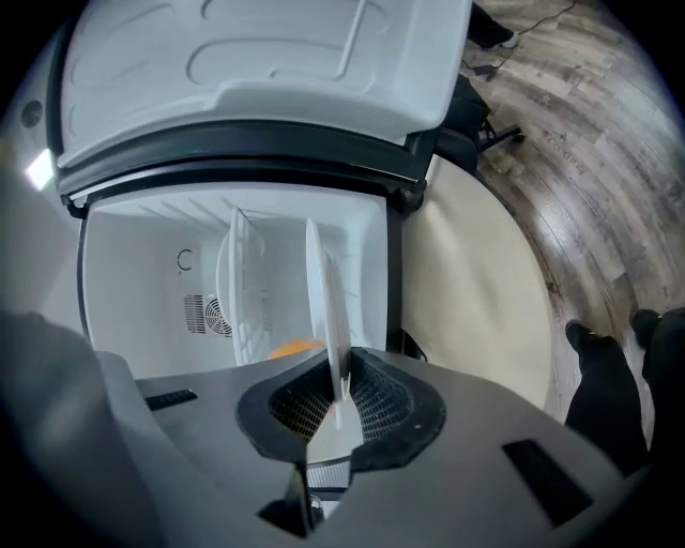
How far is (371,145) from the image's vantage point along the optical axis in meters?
0.107

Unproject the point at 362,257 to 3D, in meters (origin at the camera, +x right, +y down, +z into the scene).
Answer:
(0.024, -0.019, 0.214)

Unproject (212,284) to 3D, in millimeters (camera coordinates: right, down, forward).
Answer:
(-272, 26, 279)

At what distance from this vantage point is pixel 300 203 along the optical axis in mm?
169

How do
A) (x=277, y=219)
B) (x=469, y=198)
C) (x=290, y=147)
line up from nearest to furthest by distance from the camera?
1. (x=290, y=147)
2. (x=469, y=198)
3. (x=277, y=219)

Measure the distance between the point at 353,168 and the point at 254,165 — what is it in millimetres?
80

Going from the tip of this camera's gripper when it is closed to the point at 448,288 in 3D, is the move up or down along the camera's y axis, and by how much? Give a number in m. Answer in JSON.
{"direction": "up", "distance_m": 0.036}

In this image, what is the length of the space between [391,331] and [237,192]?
22.1cm

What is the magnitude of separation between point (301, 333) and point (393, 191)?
1.050 ft

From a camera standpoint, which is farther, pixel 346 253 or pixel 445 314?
pixel 346 253

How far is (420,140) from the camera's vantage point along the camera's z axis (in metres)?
0.106

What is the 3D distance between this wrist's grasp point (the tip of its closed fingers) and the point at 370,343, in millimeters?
104

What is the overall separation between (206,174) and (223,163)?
0.092ft

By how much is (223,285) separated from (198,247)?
8.18 inches

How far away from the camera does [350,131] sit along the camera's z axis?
97mm

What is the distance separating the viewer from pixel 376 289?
18.3cm

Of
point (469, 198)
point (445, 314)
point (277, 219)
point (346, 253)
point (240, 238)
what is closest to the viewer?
point (469, 198)

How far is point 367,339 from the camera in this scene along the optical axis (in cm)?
20.0

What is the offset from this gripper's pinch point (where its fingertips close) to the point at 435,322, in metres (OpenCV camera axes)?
(0.105, 0.003, 0.051)

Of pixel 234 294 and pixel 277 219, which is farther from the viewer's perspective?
pixel 277 219

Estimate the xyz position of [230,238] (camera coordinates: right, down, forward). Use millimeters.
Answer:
(-129, -38, 159)

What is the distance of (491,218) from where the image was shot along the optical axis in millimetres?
99

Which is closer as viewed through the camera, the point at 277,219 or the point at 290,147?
the point at 290,147

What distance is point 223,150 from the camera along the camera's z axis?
0.081m

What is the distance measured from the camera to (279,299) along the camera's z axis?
32.4 centimetres

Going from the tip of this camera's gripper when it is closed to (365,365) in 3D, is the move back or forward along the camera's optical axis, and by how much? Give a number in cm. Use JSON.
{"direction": "back", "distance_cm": 1.9}

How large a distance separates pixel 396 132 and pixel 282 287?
316 mm
